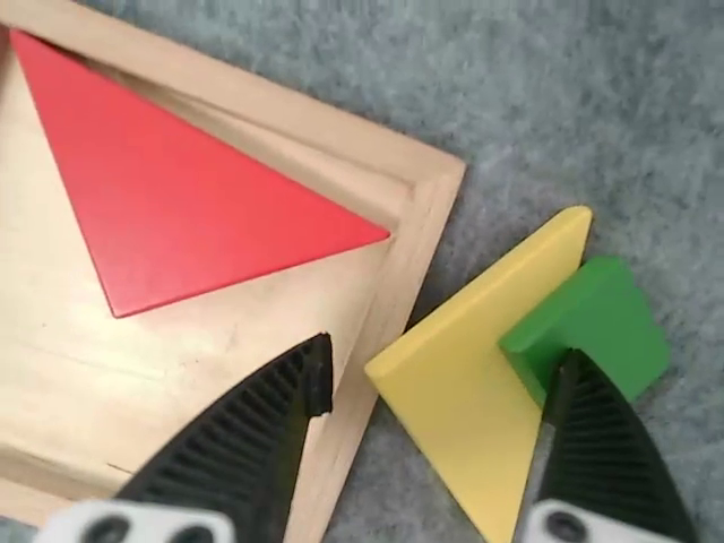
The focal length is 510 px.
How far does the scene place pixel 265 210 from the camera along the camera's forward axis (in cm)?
12.1

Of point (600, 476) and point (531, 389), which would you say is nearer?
point (600, 476)

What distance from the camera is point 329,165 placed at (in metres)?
0.126

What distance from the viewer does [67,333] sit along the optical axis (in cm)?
12.9

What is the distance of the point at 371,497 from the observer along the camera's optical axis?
0.141 m

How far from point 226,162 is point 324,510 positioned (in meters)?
0.094

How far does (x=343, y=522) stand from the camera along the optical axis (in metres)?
0.141

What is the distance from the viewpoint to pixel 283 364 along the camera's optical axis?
0.111 m

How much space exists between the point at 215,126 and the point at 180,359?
59 millimetres

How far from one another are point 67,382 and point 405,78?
4.54 inches

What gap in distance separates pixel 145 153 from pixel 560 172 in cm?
10.2

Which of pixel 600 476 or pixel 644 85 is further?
pixel 644 85

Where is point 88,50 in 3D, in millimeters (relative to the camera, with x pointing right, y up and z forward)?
(-65, 51, 117)

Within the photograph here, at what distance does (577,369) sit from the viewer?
0.110m

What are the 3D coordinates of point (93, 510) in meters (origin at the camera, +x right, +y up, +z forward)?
(-0.039, -0.033, 0.072)

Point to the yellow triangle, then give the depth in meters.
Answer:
(464, 389), 0.125 meters

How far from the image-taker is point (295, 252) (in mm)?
123
